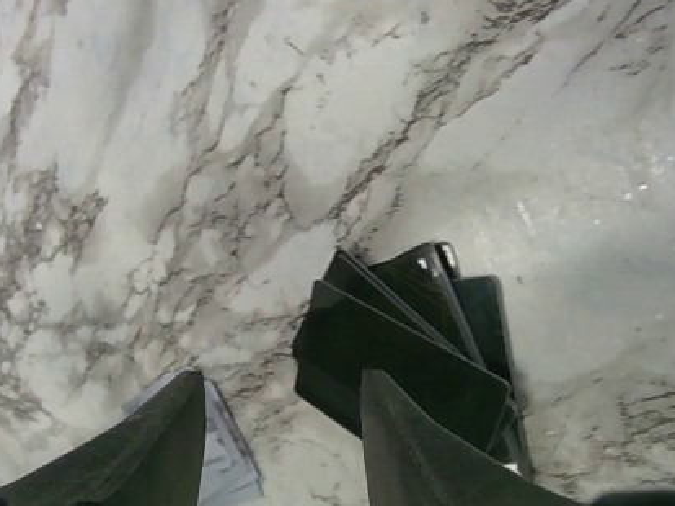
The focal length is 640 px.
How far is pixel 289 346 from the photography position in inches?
10.76

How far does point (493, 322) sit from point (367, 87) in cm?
9.0

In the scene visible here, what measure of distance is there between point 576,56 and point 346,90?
80mm

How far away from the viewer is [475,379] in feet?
0.680

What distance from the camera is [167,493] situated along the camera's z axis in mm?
96

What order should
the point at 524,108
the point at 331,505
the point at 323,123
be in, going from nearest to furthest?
the point at 524,108
the point at 323,123
the point at 331,505

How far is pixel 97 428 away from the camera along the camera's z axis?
0.411 meters

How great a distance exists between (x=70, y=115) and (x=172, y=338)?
5.52 inches

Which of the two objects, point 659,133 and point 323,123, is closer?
point 659,133

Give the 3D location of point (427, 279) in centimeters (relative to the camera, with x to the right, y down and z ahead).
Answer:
(3.0, 0.9, 21.6)

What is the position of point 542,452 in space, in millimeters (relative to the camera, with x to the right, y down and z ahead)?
(66, 64, 204)

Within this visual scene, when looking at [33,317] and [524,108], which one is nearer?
[524,108]

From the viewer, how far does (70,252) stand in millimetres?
387

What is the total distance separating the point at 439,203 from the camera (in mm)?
214

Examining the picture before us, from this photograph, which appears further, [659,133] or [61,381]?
[61,381]

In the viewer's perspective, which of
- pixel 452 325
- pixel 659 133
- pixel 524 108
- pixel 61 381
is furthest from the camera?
pixel 61 381

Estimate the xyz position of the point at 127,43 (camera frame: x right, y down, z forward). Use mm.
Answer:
(-101, -101, 311)

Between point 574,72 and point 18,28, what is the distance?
1.097 ft

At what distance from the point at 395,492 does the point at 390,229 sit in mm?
155

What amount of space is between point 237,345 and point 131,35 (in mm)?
156

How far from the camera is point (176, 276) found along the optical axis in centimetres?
31.8

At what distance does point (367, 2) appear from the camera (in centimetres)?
22.0

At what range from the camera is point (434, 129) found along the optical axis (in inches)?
8.31
